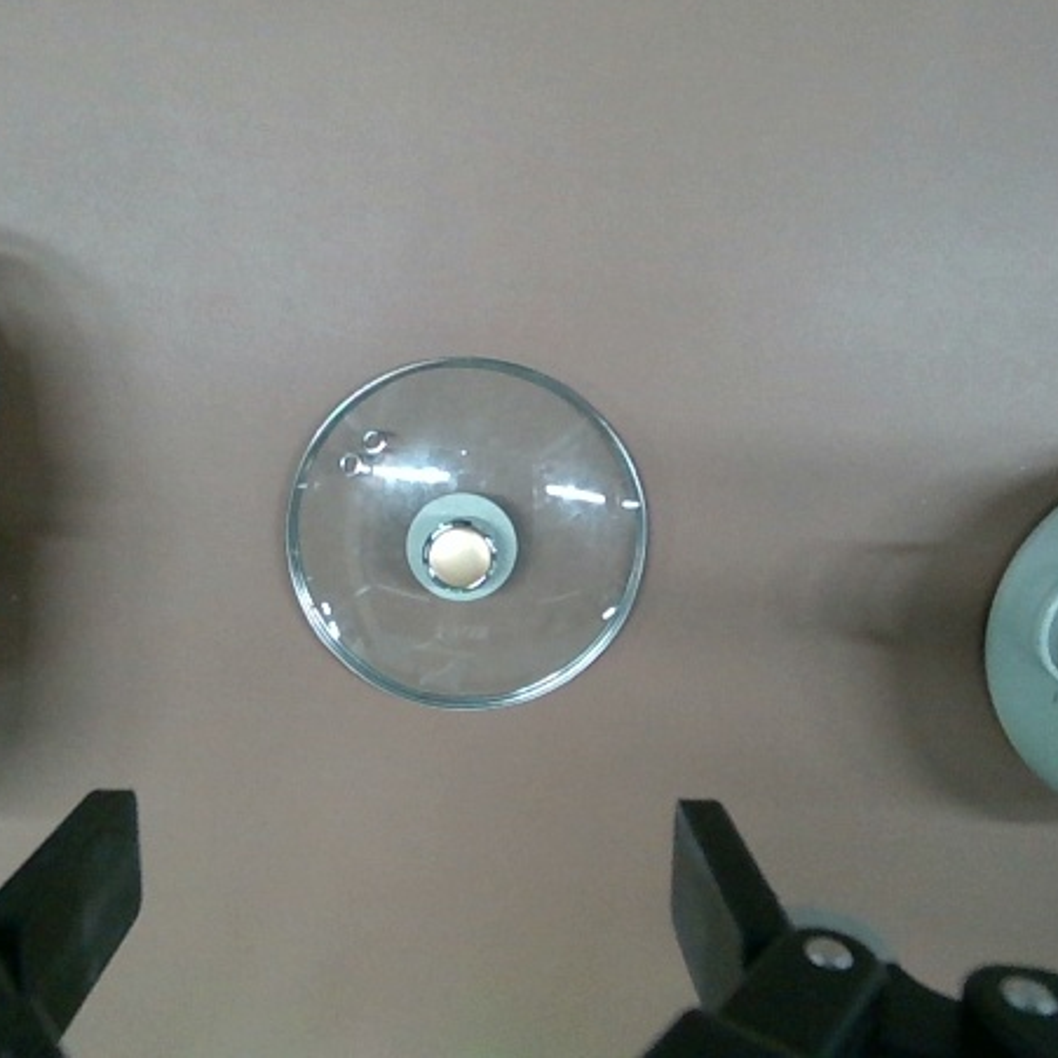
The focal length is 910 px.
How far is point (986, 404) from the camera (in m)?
0.592
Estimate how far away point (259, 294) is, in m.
0.590
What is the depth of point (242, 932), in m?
0.667
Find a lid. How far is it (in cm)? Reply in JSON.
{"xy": [465, 529], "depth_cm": 56.3}
